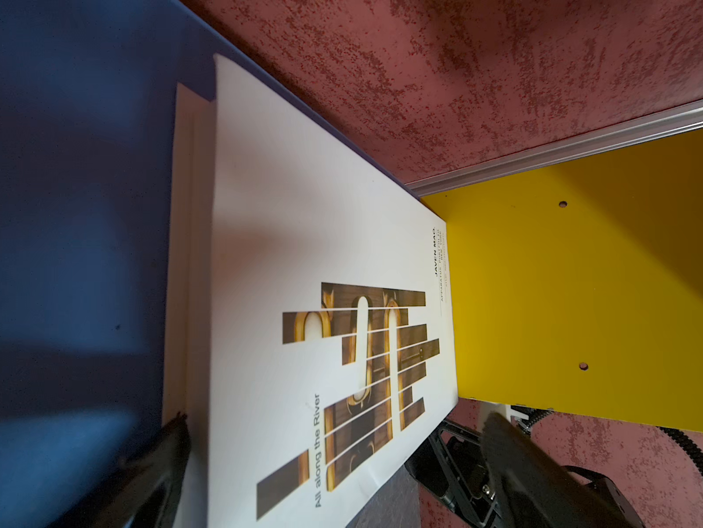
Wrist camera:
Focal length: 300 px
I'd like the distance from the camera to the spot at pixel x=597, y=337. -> It's roughly 24.9 centimeters from the lens.
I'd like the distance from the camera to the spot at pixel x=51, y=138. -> It's roughly 7.9 centimeters from the lens.
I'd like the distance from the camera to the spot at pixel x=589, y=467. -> It's roughly 52.8 centimeters from the lens.
